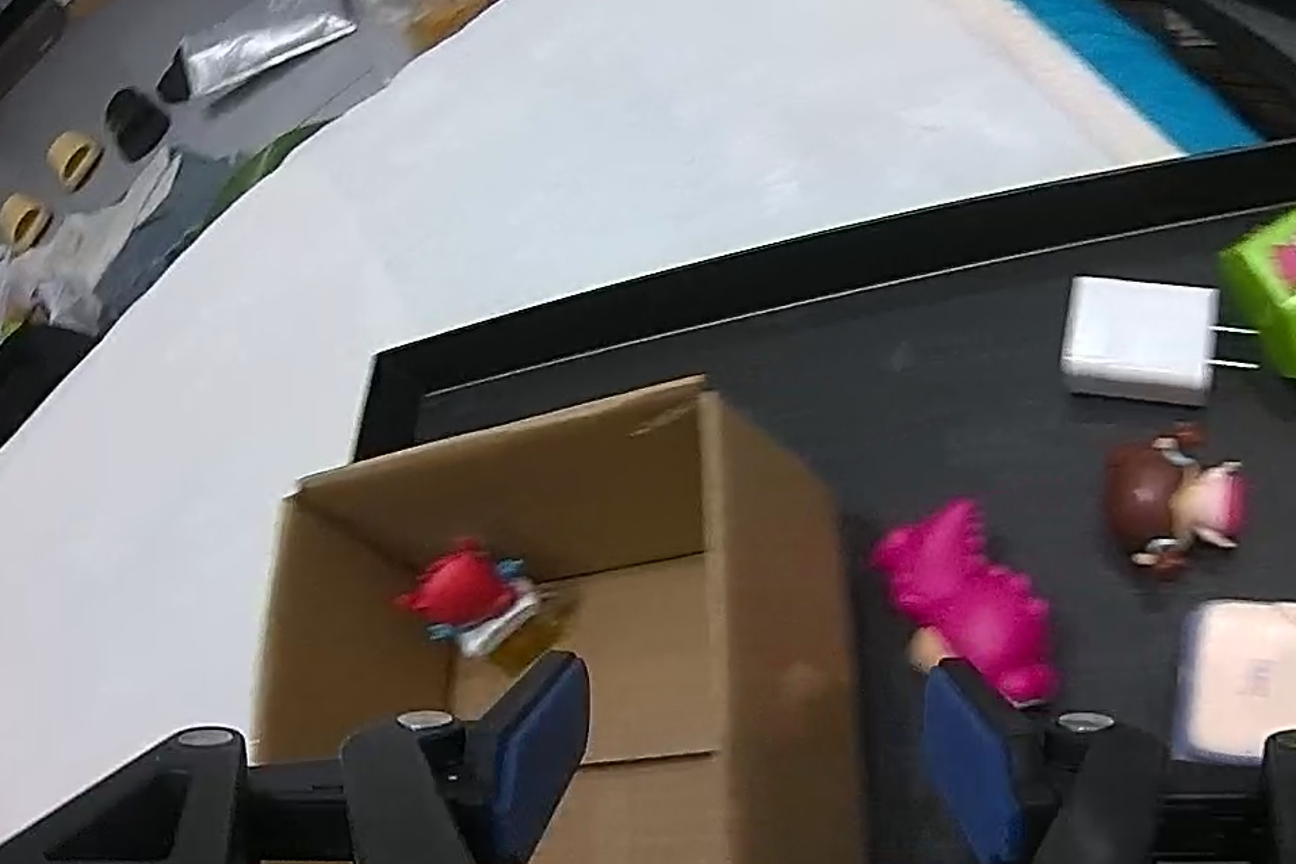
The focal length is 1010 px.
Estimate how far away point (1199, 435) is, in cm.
27.9
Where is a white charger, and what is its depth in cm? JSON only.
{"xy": [1134, 340], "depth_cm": 30.6}
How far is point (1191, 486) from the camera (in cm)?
27.7
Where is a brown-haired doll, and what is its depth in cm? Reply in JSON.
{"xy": [1174, 496], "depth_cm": 27.7}
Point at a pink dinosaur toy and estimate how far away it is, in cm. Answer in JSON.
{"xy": [978, 604], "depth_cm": 28.2}
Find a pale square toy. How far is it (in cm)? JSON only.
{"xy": [1262, 679], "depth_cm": 23.2}
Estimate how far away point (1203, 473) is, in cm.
28.0
